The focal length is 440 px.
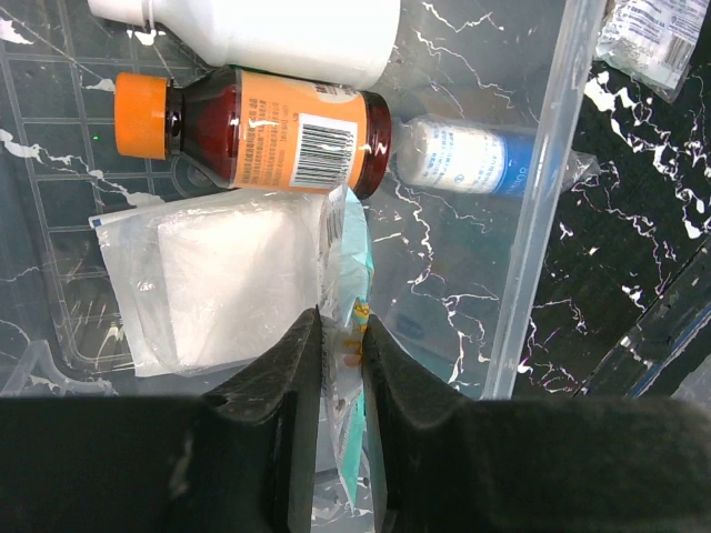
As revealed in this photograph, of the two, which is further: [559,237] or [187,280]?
[559,237]

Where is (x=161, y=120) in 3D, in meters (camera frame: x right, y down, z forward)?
(-0.064, -0.051, 0.149)

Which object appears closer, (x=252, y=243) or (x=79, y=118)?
(x=79, y=118)

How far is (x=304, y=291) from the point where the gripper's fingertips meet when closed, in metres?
0.081

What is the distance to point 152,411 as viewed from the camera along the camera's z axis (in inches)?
1.31

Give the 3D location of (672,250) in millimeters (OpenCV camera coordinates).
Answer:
(249, -15, 330)

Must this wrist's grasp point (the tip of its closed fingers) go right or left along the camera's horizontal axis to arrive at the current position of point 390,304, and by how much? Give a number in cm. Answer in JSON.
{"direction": "right", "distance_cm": 2.7}

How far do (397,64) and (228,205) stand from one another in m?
0.104

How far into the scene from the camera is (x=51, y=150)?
173 mm

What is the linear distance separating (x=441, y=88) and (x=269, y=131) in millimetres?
106

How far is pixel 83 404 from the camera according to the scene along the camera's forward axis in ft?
0.111

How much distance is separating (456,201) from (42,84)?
0.650 feet

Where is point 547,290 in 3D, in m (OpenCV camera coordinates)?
(0.138, 0.014, 0.300)

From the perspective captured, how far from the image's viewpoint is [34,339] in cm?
19.8

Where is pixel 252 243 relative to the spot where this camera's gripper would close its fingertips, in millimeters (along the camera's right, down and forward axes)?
(-44, -31, 63)

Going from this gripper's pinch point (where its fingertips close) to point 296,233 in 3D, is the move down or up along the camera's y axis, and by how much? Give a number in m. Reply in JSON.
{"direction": "up", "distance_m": 0.036}

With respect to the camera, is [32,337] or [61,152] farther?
[32,337]

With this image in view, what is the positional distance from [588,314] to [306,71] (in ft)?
0.912

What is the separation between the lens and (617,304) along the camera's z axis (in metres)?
0.333

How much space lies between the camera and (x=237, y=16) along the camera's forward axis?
0.139 metres

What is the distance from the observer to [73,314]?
0.656ft

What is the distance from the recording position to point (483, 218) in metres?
0.257

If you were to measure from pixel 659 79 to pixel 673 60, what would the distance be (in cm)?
1.1

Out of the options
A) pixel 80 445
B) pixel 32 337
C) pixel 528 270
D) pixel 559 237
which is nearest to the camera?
pixel 80 445

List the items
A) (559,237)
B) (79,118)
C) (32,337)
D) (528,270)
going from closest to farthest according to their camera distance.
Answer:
1. (528,270)
2. (79,118)
3. (32,337)
4. (559,237)

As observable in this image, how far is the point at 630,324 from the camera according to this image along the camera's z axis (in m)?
0.349

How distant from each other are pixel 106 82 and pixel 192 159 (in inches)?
2.02
